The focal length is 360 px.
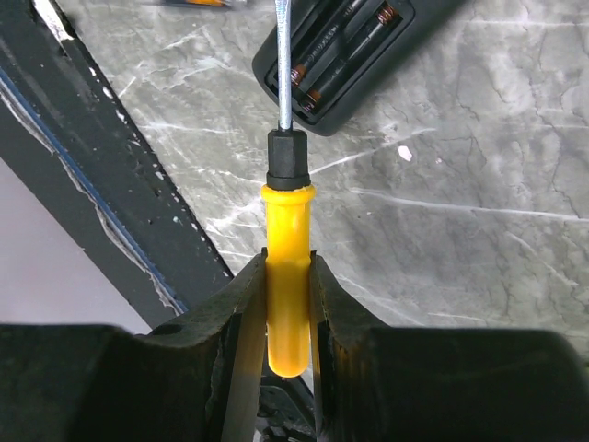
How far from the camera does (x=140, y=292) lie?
11.41 inches

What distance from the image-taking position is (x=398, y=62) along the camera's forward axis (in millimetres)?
131

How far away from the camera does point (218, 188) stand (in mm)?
210

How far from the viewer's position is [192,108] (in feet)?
0.605

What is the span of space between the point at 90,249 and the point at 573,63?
0.309 m

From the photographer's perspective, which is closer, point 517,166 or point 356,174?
point 517,166

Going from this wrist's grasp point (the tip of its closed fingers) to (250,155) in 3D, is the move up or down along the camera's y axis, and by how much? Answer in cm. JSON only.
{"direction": "up", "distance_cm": 5.2}

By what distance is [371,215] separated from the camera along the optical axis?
190 millimetres

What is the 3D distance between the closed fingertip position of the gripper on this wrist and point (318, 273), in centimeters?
3.2

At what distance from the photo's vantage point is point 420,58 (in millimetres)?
141

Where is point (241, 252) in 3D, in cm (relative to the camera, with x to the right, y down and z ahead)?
(-3.9, 2.2, 23.5)

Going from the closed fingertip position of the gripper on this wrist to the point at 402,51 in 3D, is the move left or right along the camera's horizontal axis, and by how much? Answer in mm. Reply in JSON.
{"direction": "right", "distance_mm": 41}

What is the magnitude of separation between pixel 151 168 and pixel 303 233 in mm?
131

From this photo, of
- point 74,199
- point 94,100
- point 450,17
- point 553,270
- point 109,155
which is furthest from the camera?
point 74,199

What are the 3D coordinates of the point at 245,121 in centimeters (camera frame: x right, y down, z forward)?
(-2.8, -4.9, 18.0)

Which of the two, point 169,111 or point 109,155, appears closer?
point 169,111

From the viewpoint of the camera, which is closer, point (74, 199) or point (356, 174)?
point (356, 174)

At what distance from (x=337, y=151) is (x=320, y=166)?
0.012m

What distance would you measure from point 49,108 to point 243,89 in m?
0.127

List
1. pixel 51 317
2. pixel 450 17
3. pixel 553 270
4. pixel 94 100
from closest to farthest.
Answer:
pixel 450 17, pixel 553 270, pixel 94 100, pixel 51 317

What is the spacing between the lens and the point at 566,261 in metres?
0.172

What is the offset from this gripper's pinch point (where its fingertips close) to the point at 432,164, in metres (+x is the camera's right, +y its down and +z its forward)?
(0.065, -0.043, 0.015)

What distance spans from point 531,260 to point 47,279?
0.383m

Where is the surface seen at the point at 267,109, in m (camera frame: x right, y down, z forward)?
(-0.016, -0.052, 0.173)

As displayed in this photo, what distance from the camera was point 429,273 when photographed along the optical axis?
0.658ft

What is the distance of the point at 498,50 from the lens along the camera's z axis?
0.132m

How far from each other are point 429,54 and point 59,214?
0.869 feet
